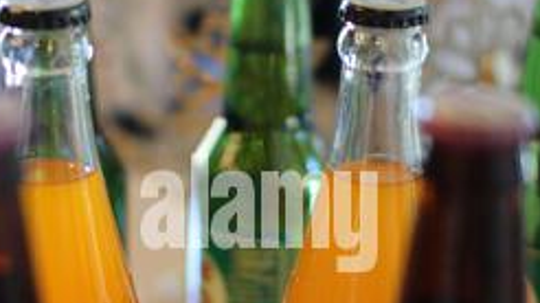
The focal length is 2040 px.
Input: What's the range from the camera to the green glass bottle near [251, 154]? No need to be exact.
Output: 31 inches
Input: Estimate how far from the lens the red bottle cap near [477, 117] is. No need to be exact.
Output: 20 inches
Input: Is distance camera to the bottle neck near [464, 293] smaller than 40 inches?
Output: yes
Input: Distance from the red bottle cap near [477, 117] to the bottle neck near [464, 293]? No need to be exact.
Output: 2 inches
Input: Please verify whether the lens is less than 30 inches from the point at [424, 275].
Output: yes
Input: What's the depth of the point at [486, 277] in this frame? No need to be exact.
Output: 21 inches
